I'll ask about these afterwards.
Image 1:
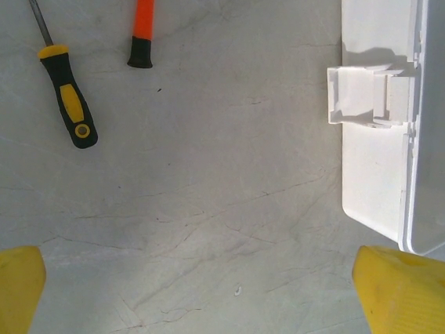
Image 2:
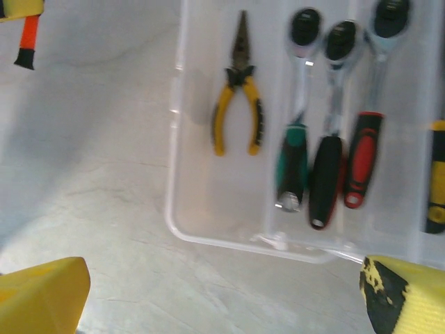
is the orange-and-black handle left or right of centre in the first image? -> left
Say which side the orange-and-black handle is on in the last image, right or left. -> right
